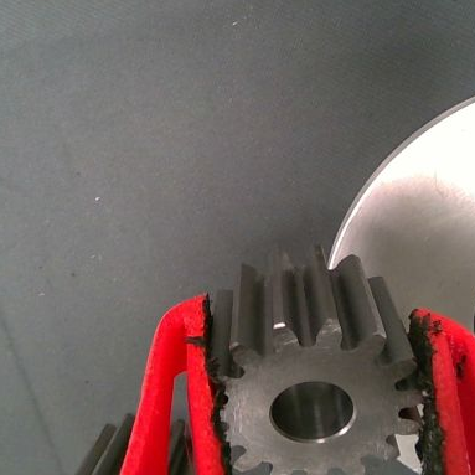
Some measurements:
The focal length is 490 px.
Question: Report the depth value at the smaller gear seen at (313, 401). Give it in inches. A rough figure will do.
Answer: 3 inches

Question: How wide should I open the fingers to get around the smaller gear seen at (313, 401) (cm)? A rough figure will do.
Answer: 3 centimetres

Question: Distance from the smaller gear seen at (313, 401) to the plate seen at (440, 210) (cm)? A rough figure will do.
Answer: 7 centimetres

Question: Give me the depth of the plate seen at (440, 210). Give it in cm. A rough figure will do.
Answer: 14 centimetres

